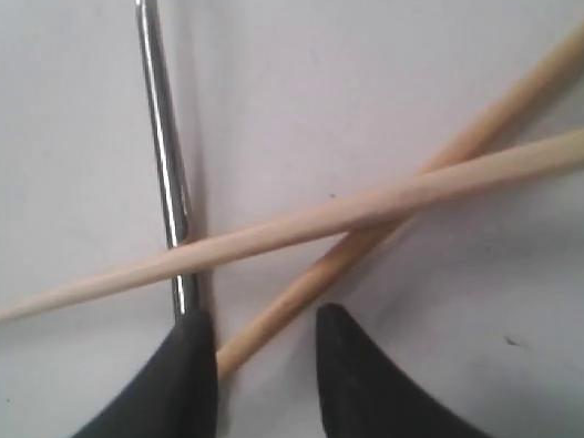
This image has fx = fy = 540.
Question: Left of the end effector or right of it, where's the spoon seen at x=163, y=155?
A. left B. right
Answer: A.

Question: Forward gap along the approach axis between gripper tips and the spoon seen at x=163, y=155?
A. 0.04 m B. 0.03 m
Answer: A.

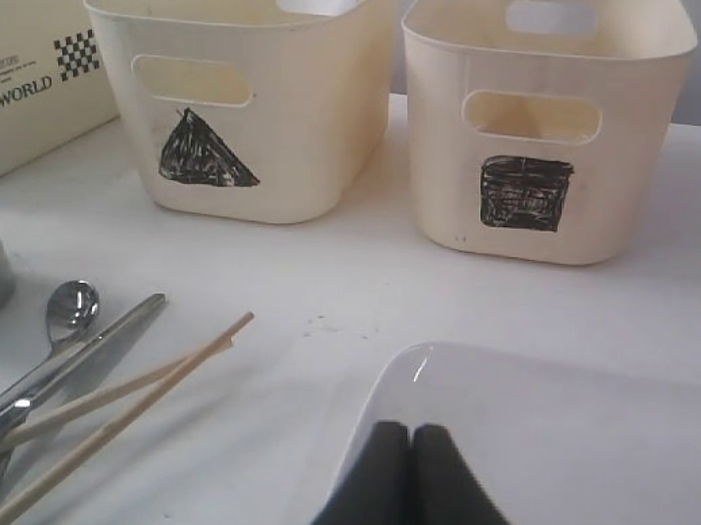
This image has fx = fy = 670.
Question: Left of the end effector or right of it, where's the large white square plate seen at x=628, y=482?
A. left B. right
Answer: B.

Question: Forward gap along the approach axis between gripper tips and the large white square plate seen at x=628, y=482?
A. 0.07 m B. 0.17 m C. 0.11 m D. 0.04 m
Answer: B.

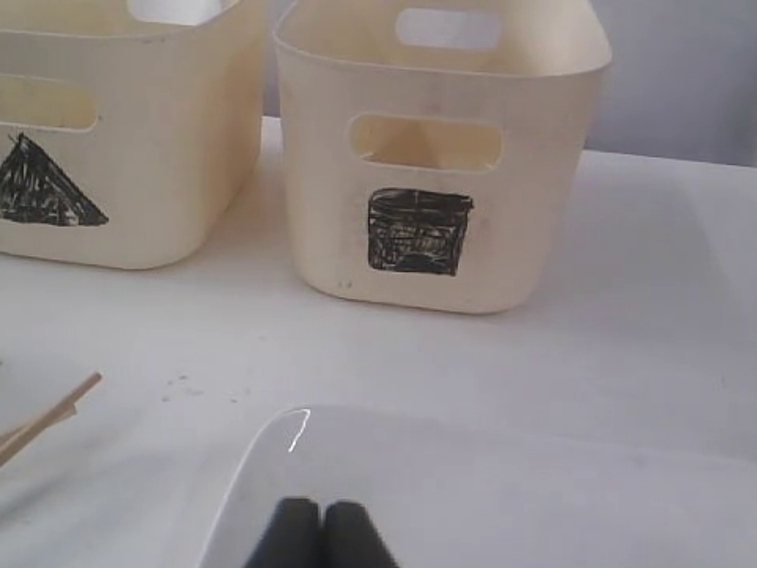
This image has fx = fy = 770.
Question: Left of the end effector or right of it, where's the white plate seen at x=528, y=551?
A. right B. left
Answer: A.

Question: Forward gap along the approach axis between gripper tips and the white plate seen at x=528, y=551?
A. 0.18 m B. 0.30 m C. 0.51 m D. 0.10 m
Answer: A.

